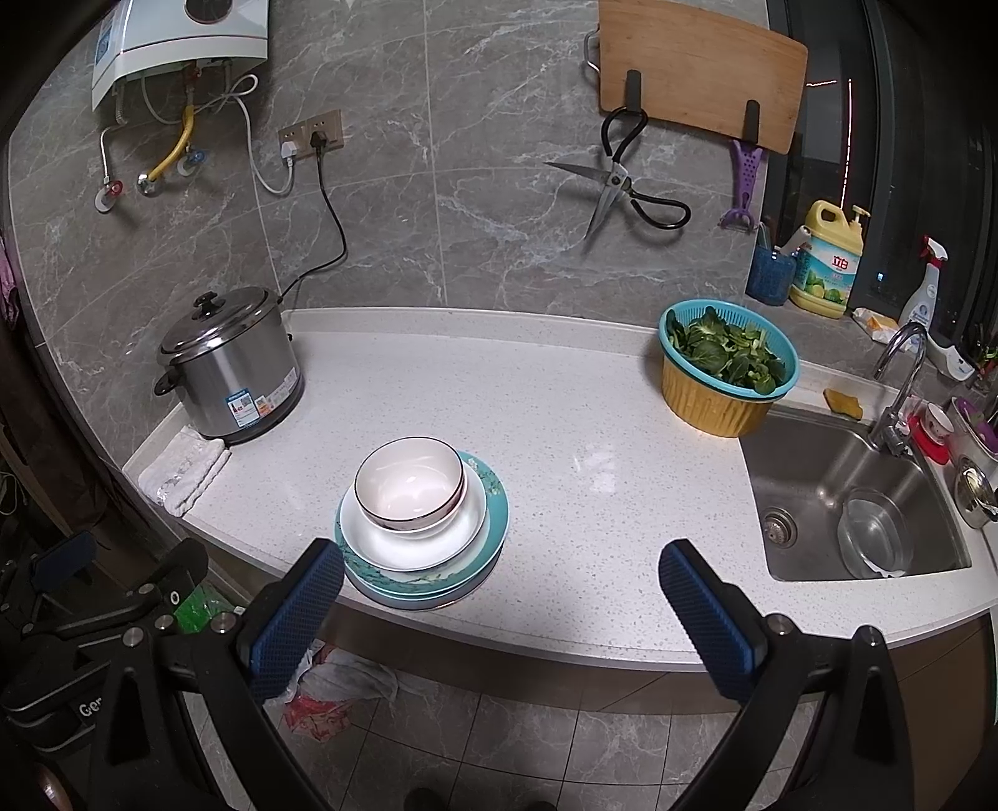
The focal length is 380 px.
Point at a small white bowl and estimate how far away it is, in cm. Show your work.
Pixel: (410, 483)
Opposite edges: (355, 491), (464, 477)
Size in pixels = √((464 − 355)² + (491 − 477)²) = 110 px
Physical size ≈ 11.4 cm
Distance from the camera = focal length × physical size ÷ size in pixels = 380 × 11.4 ÷ 110 = 39.4 cm
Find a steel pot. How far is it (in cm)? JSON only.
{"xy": [226, 356], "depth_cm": 46.4}
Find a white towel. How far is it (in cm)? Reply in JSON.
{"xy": [192, 460], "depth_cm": 49.9}
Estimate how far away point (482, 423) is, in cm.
58.3
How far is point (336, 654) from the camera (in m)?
0.973
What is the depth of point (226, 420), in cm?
50.9
